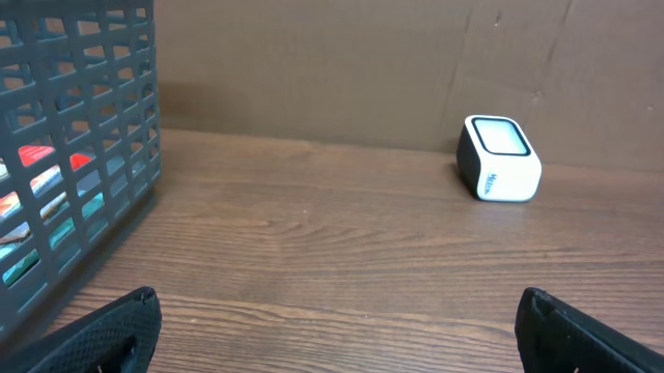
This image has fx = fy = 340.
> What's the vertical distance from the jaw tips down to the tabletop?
~168 millimeters
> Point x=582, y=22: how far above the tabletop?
~233 millimeters
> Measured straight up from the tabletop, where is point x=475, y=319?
~0 millimeters
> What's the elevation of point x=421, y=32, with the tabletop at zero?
~199 millimeters
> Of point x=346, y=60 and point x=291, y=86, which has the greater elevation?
point x=346, y=60
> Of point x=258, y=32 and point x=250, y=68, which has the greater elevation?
point x=258, y=32
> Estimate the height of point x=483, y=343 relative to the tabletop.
~0 millimeters
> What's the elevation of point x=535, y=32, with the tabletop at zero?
~214 millimeters
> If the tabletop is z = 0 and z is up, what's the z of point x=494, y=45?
~190 millimeters
